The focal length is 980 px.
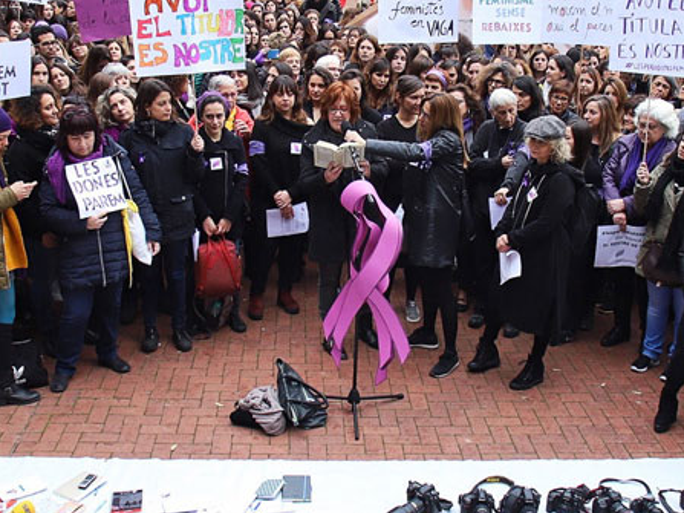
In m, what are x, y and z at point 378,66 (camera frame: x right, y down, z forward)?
(0.36, -1.84, 9.39)

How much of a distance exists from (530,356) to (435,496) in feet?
7.27

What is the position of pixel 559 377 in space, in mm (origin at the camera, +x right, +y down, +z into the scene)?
(1713, 946, 7679)

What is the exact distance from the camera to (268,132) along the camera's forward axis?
8.27 meters

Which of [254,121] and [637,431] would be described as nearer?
[637,431]

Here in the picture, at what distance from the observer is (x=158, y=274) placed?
323 inches

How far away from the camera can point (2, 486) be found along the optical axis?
19.3 feet

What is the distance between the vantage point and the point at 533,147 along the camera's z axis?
6834mm

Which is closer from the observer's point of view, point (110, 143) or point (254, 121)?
point (110, 143)

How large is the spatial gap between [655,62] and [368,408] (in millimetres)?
4226

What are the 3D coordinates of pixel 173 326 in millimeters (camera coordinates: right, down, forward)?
(-1391, 579, 8172)

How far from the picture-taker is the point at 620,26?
891cm

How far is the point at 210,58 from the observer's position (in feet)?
27.5

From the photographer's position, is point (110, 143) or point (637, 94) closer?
point (110, 143)

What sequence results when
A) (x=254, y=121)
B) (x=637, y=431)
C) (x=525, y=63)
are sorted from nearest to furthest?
(x=637, y=431)
(x=254, y=121)
(x=525, y=63)

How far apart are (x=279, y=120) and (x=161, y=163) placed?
1.26m

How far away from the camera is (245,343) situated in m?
8.23

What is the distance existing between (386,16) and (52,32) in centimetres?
501

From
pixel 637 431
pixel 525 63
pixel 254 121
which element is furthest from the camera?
pixel 525 63

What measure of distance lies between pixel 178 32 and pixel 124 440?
3.52 m

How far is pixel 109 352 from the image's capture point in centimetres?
759

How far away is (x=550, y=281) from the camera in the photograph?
280 inches

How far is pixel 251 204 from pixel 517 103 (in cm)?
243
